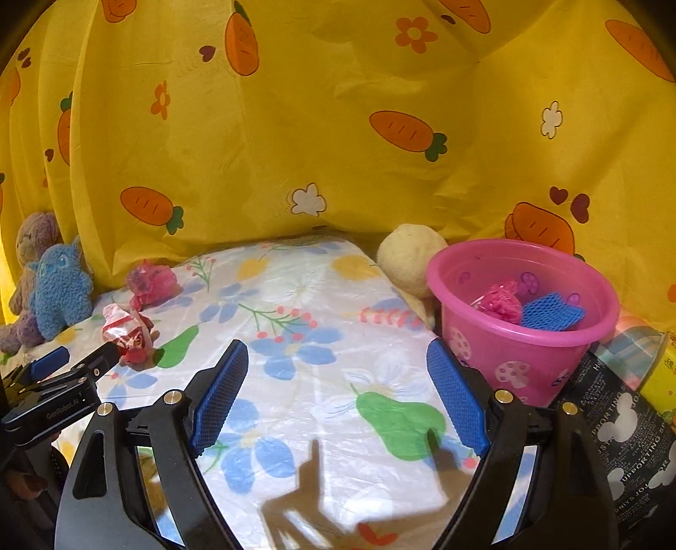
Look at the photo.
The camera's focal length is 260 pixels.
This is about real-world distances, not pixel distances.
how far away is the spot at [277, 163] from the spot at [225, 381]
approx. 37cm

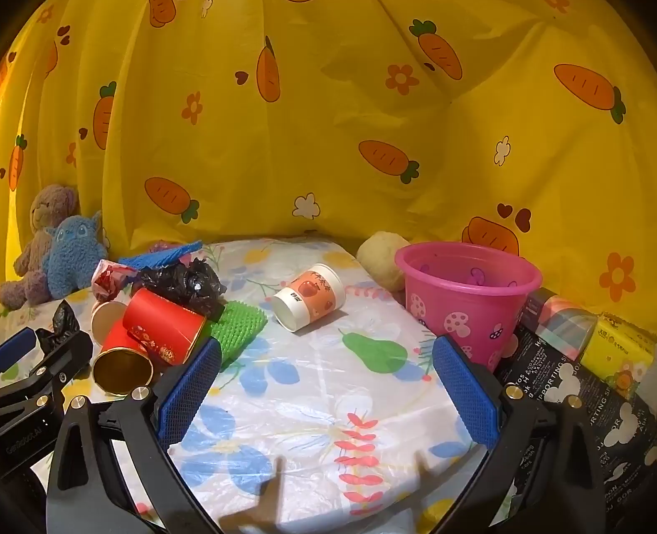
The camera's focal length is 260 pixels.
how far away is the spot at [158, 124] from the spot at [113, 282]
approx. 44cm

